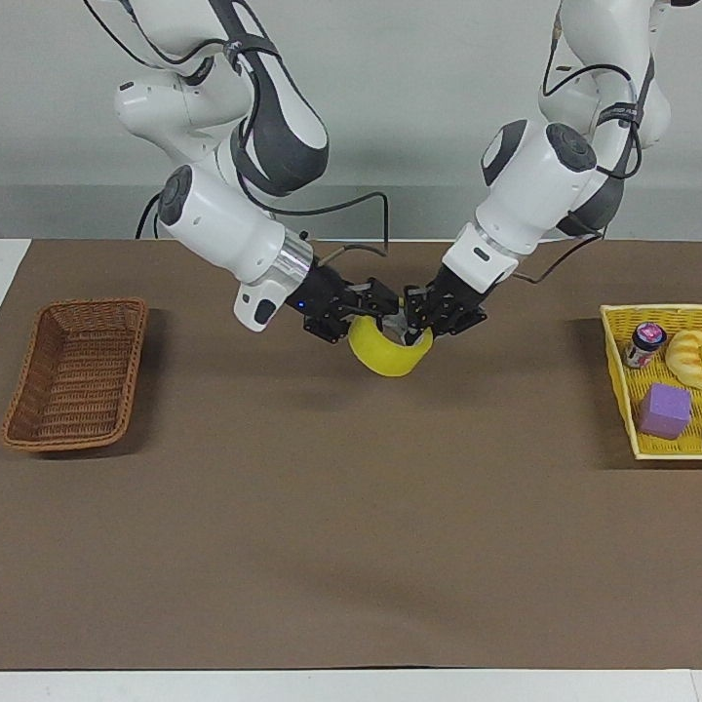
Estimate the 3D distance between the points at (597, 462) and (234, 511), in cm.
57.3
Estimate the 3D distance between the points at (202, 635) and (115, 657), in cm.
11.2
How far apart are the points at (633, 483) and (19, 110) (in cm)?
181.5
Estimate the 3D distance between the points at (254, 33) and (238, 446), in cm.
59.4
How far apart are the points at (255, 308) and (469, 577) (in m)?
0.481
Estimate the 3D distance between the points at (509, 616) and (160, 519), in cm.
52.2
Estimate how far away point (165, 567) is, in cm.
85.0
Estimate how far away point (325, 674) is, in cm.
77.6
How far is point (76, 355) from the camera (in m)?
1.051
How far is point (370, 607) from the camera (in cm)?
81.1
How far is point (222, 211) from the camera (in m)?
0.655
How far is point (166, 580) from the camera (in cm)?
84.1
